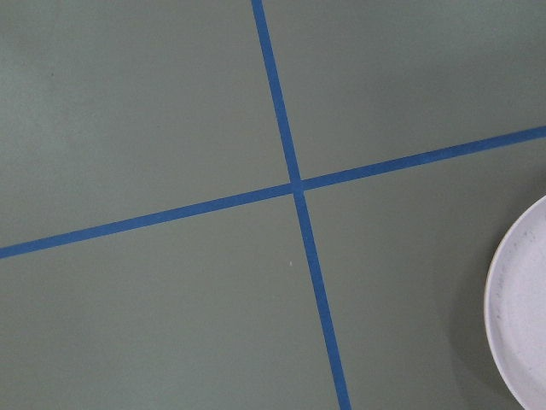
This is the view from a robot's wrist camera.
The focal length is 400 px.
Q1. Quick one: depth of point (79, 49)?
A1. From the viewpoint of this photo, point (79, 49) is 378 mm away.

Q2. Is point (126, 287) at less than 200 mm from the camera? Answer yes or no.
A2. no

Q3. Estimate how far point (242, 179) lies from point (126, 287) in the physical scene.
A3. A string stretched from point (126, 287) to point (242, 179) would measure 146 mm.

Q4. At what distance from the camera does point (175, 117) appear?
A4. Seen from the camera, point (175, 117) lies at a depth of 371 mm.

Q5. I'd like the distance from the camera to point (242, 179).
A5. The distance from the camera to point (242, 179) is 365 mm.

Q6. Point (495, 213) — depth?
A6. Point (495, 213) sits 354 mm from the camera.

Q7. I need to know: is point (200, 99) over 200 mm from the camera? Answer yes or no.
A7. yes

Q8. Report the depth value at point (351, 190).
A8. The z-distance from the camera to point (351, 190) is 361 mm.

